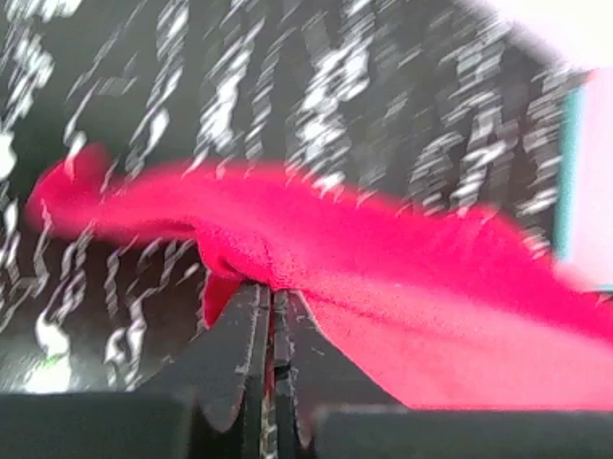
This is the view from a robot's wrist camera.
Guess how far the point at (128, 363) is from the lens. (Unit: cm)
47.9 cm
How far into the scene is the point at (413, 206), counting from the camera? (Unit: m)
0.680 m
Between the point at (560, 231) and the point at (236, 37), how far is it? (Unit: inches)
19.5 in
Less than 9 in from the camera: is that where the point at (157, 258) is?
Nope
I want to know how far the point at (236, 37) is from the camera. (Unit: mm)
582 mm
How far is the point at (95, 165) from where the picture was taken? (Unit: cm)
48.8 cm
